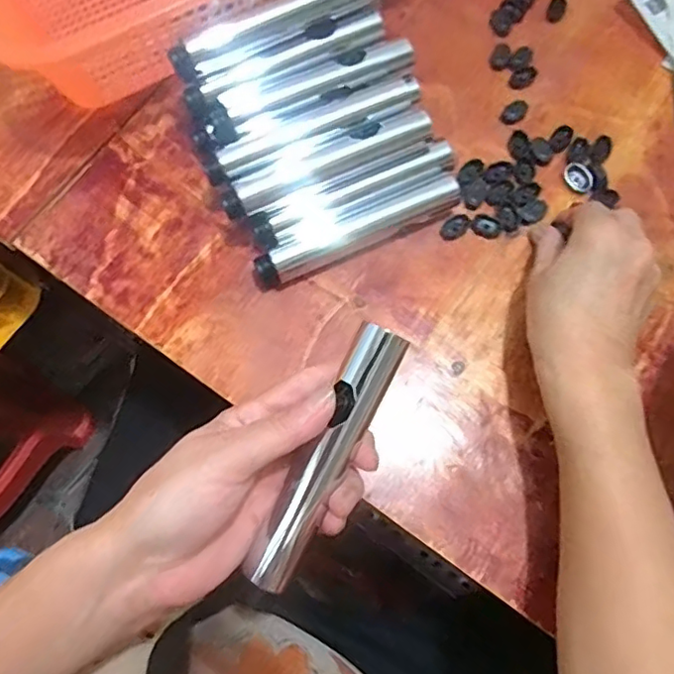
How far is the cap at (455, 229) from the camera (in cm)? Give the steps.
Opposite edges: (440, 236), (469, 218)
Actual size ≈ 2.5 cm
Size in pixels = sqrt((469 - 440)^2 + (236 - 218)^2) = 34 px
Focal length ≈ 580 px
Depth = focal length * actual size / size in pixels = 580 * 2.5 / 34 = 42.6 cm
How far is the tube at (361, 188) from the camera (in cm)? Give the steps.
Opposite edges: (252, 234), (450, 147)
Actual size ≈ 15.3 cm
Size in pixels = sqrt((450 - 252)^2 + (234 - 147)^2) = 216 px
Depth = focal length * actual size / size in pixels = 580 * 15.3 / 216 = 41.1 cm
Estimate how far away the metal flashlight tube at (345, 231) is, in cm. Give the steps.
Opposite edges: (254, 275), (459, 189)
Actual size ≈ 15.4 cm
Size in pixels = sqrt((459 - 254)^2 + (275 - 189)^2) = 222 px
Depth = focal length * actual size / size in pixels = 580 * 15.4 / 222 = 40.2 cm
